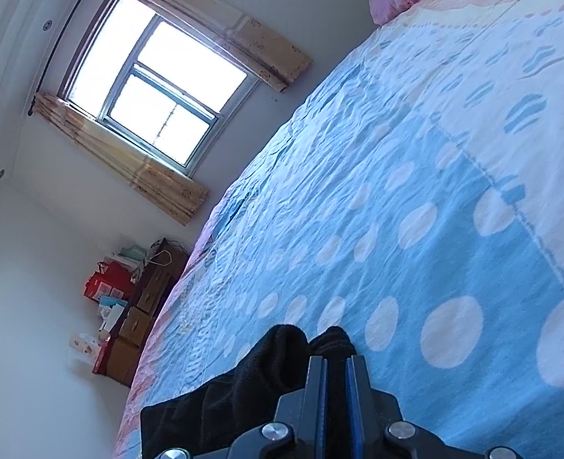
measured depth of the surface at (161, 99) = 8 feet
depth of the surface at (240, 166) = 8 feet
the surface at (449, 437) or the surface at (214, 159) farther away = the surface at (214, 159)
camera-to-surface at (190, 189) distance = 8 feet
the surface at (295, 93) z-depth = 7 feet
the surface at (240, 166) ↔ the surface at (295, 93) distance = 2 feet
